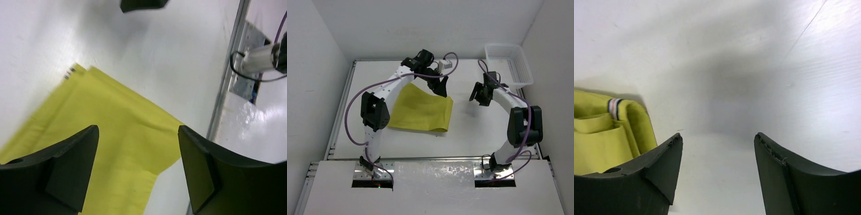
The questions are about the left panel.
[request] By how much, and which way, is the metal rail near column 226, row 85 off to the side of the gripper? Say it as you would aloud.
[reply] Nine inches to the right.
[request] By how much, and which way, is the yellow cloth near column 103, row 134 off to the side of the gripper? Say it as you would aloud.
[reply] Three inches to the left.
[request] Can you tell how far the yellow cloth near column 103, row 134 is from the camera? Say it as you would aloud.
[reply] Thirteen inches.
